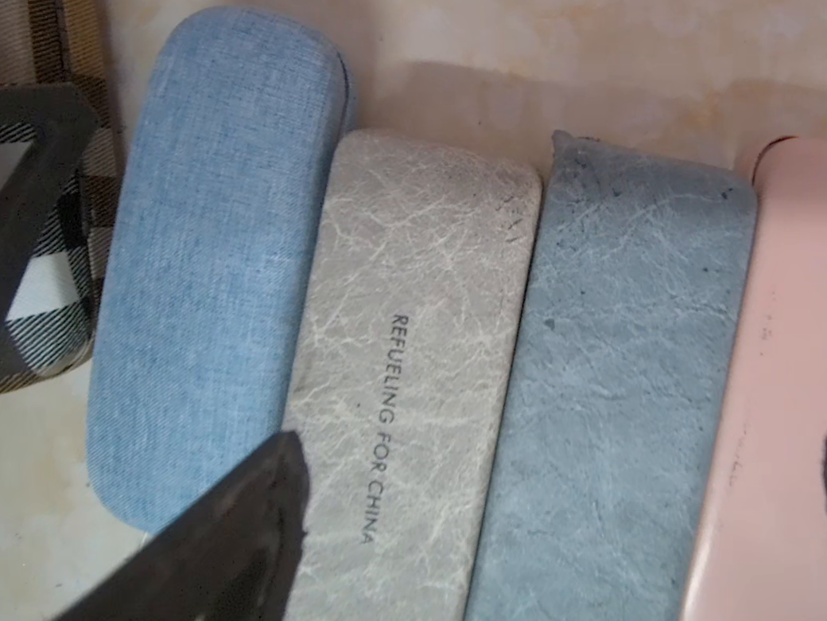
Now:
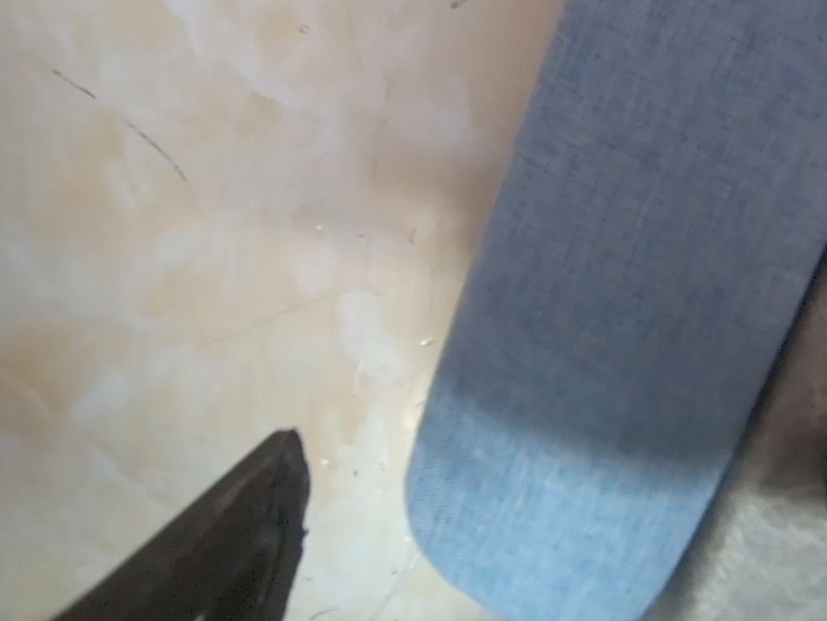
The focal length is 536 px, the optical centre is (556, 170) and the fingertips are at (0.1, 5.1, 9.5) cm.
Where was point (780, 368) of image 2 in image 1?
[300, 318]
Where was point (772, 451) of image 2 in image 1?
[298, 368]
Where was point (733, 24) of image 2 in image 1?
[215, 125]
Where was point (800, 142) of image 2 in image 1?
[264, 182]
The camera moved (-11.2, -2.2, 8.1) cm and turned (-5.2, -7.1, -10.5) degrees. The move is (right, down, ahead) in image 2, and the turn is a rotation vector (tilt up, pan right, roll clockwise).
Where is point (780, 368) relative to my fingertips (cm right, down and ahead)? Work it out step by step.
Match in image 1: (300, 318)
Lens distortion: small
Without the rotation = (300, 318) rotated by (5.2, 7.1, 10.5) degrees = (364, 221)
Disparity in x = 364 − 780 = -416 px
Pixels from centre = 364 − 556 = -192 px
Depth = (focal length × move right − pixels from centre × move ahead) / disparity = (536 × (-11.2) − (-192) × 8.1) / (-416) = (-6003.2 − (-1555.2)) / (-416) = -4448 / (-416) = 10.7 cm
Right of the camera ≈ 4.5 cm
Down from the camera ≈ 3.7 cm
Offset = (right, down, depth) − fingertips = (4.5, 3.7, 10.7) − (0.1, 5.1, 9.5) = (4.4, -1.4, 1.2) cm
Between the fingers? no
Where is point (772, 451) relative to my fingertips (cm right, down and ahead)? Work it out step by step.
Match in image 1: (298, 368)
Lens distortion: small
Without the rotation = (298, 368) rotated by (5.2, 7.1, 10.5) degrees = (356, 266)
Disparity in x = 356 − 772 = -416 px
Pixels from centre = 356 − 556 = -200 px
Depth = (focal length × move right − pixels from centre × move ahead) / disparity = (536 × (-11.2) − (-200) × 8.1) / (-416) = (-6003.2 − (-1620)) / (-416) = -4383.2 / (-416) = 10.5 cm
Right of the camera ≈ 4.2 cm
Down from the camera ≈ 5.1 cm
Offset = (right, down, depth) − fingertips = (4.2, 5.1, 10.5) − (0.1, 5.1, 9.5) = (4.1, 0.0, 1.0) cm
Between the fingers? maybe
